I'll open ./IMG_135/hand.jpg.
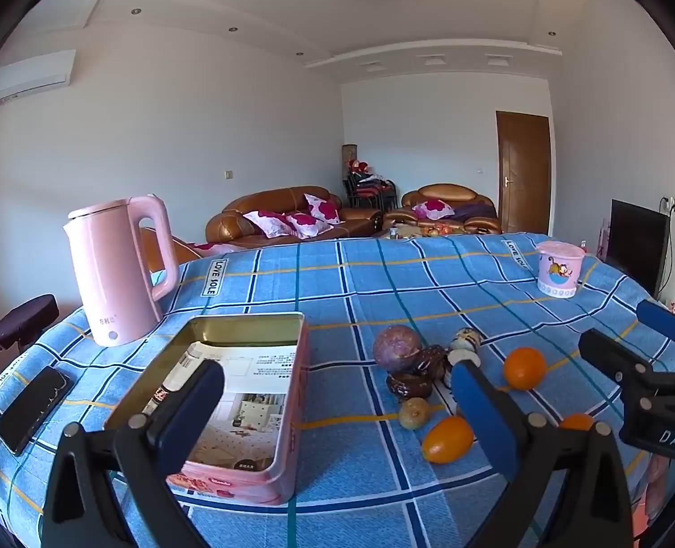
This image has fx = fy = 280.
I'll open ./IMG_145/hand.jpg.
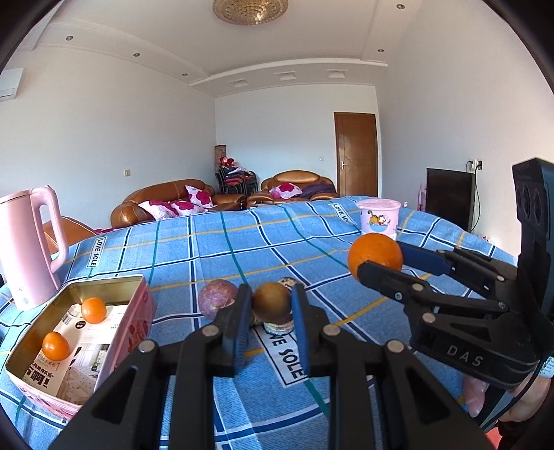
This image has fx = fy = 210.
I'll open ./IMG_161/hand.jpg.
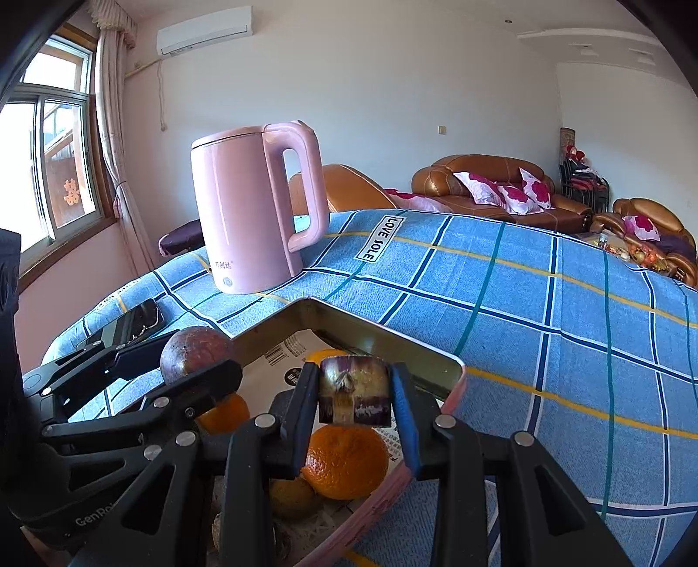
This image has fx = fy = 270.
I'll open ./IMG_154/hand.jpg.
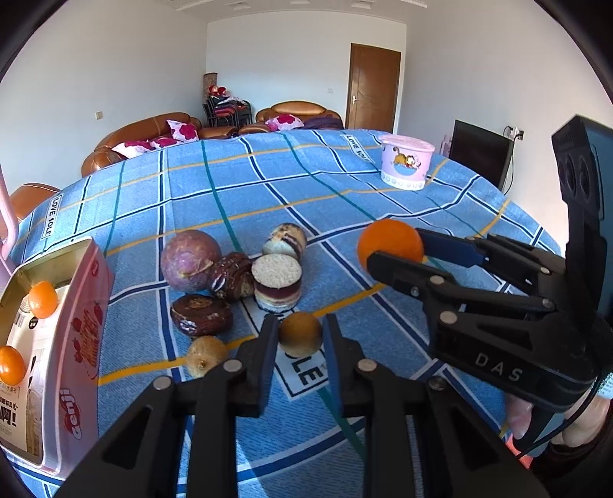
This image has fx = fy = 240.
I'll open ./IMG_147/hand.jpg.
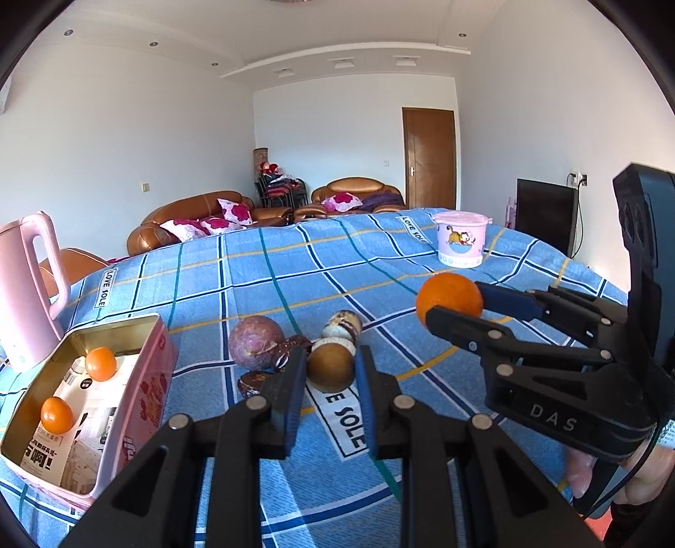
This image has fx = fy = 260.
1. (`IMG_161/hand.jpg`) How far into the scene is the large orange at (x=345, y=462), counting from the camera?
11.1 cm
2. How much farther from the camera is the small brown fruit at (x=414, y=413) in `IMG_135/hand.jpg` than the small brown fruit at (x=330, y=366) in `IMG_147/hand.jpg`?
6.9 cm
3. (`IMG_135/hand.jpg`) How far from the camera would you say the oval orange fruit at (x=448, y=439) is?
15.0 cm
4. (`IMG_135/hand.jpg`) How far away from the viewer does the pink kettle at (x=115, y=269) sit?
30.4 cm
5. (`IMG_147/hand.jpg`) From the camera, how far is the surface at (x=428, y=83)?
301.9 cm
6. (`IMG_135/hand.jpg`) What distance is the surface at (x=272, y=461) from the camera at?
16.7 cm
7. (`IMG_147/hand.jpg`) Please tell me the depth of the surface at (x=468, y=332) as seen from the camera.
11.7 cm
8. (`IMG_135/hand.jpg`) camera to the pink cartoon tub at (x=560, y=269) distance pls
35.9 cm
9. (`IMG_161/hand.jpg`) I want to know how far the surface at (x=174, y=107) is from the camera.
133.8 cm
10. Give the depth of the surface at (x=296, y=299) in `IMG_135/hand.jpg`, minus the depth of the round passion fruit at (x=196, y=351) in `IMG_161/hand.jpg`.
30.4 cm
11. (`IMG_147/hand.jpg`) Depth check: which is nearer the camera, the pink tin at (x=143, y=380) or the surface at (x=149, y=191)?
The pink tin at (x=143, y=380)
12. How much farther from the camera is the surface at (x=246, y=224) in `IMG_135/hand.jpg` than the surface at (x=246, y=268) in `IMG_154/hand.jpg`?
221.6 cm
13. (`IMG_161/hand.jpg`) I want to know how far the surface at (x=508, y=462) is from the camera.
5.8 cm
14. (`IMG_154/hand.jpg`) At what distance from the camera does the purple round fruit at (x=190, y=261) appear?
14.7 cm
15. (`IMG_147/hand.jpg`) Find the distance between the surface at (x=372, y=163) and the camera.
380.4 cm
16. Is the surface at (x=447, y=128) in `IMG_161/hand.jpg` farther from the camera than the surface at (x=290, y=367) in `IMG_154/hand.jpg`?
Yep
